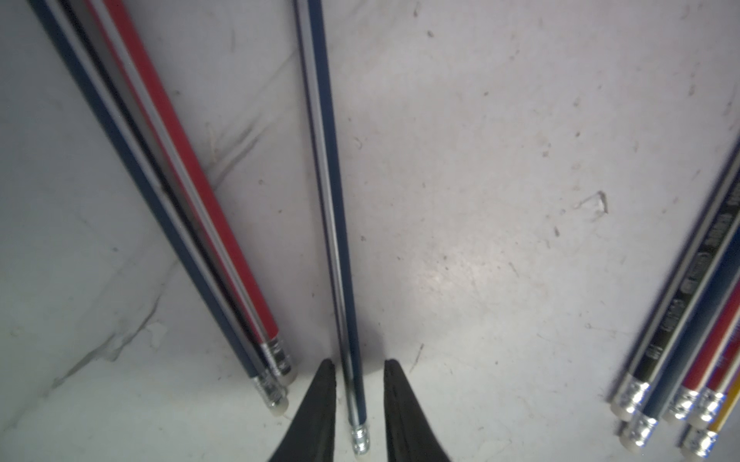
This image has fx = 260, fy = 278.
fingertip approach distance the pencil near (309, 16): 21 mm
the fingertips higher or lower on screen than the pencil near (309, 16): lower
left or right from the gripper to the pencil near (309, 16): left
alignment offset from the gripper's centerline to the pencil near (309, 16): left 14 mm, up 103 mm
